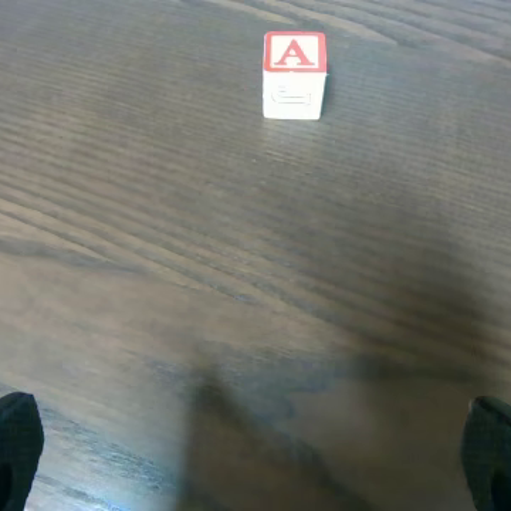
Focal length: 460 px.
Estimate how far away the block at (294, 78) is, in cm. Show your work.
True size ~ 4.1 cm
Endpoints: (294, 31), (294, 118)
Size in the image = 118 - 31 = 87 px
Depth = focal length * true size / size in the image = 460 * 4.1 / 87 = 21.7 cm
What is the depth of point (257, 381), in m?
0.18
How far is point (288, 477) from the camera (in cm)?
16.4
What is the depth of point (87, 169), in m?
0.23
